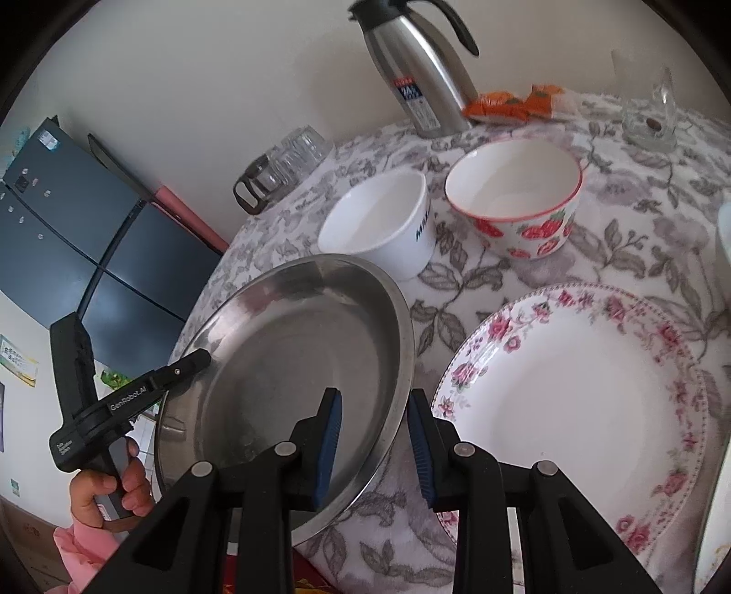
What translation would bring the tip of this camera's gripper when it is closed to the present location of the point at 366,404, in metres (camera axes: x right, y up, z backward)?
(-0.004, -0.012, -0.033)

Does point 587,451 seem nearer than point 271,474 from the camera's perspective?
No

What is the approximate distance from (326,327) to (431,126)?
0.361 meters

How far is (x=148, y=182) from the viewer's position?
1.043m

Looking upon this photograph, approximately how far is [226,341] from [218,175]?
0.998m

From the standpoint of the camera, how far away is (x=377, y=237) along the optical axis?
315mm

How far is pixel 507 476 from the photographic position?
0.069 m

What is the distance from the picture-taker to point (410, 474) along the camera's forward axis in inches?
6.83

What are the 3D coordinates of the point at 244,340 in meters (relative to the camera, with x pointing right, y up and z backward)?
(-0.122, -0.017, -0.252)

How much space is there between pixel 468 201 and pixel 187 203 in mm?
1527

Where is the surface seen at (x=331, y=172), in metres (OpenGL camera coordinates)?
(-0.080, 0.307, -0.517)

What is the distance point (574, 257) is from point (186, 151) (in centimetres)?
125.6

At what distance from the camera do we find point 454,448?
0.251 feet

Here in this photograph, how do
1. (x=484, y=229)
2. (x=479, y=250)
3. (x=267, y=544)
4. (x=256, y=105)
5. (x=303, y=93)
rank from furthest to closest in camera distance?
(x=256, y=105), (x=303, y=93), (x=479, y=250), (x=484, y=229), (x=267, y=544)

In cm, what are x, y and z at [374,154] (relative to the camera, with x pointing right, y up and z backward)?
(0.7, 31.0, -45.5)

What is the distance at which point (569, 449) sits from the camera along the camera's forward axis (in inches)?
4.79

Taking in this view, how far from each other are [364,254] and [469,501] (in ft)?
0.635

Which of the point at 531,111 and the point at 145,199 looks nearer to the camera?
the point at 531,111

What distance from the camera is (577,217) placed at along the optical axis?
0.184 m

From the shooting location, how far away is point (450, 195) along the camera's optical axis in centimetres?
19.8

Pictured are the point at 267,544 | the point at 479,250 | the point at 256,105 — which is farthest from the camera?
the point at 256,105

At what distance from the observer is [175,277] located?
1187mm

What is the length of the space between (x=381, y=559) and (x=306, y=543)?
7.1 cm

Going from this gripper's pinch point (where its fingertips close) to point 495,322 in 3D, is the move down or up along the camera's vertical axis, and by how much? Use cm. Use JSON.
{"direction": "up", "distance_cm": 3.6}

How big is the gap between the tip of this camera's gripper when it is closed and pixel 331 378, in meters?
0.064

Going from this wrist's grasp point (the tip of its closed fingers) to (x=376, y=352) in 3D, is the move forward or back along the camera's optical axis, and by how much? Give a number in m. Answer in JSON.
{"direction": "forward", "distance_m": 0.046}

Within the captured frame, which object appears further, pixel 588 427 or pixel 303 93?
pixel 303 93
